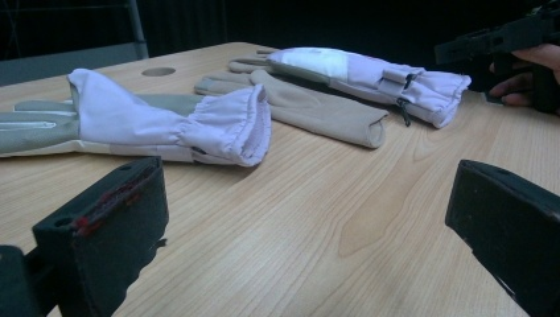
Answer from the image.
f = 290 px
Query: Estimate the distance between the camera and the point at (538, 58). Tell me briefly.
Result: 30.1 cm or so.
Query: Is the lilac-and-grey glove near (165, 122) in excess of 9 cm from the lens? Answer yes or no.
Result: Yes
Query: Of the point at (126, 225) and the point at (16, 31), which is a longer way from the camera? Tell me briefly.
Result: The point at (16, 31) is farther.
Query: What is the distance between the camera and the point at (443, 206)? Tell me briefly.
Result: 19.6 cm from the camera.
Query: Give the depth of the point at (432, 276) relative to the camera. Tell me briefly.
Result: Depth: 15.0 cm.
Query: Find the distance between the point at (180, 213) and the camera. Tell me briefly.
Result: That's 18.6 cm.
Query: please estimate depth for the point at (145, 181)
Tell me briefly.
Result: About 7.5 cm from the camera.
